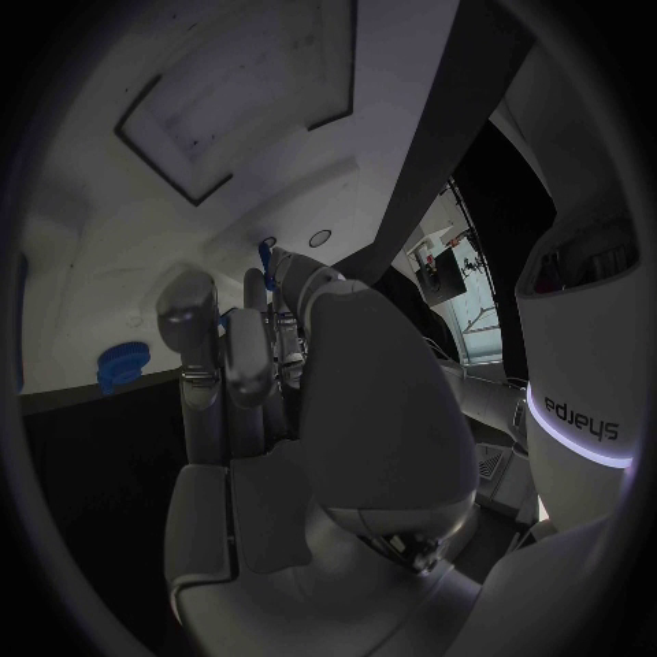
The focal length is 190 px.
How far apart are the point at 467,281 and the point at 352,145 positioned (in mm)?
3681

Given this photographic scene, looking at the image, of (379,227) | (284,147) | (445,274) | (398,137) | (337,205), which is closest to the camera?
(284,147)

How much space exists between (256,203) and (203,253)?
0.046m

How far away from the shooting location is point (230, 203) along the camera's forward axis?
3.31 inches

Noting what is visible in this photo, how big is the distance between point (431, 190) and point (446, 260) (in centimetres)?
155.7

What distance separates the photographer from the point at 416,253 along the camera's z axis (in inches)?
61.22

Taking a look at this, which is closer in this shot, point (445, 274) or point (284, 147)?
point (284, 147)

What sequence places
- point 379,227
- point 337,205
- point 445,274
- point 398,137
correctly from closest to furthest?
point 398,137 < point 337,205 < point 379,227 < point 445,274

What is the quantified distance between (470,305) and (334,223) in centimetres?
389.3

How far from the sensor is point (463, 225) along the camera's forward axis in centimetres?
199.6

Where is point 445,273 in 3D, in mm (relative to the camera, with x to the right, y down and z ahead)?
(1105, -402, 1443)

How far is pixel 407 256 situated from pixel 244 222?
5.552 feet

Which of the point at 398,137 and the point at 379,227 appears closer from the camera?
the point at 398,137

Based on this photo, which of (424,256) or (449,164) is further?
(424,256)

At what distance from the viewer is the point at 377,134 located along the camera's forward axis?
0.281ft

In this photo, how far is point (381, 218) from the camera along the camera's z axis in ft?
0.652

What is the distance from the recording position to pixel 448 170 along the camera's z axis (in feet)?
0.516

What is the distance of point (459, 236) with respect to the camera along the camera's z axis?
2.085 metres

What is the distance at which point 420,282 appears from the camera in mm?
1706

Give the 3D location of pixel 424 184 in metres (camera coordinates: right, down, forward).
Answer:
(0.114, -0.131, 0.167)

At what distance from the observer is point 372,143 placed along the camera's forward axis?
0.297ft

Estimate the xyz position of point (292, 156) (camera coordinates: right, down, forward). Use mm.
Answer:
(-16, -69, 77)

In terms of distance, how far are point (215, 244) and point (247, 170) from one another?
0.159 feet
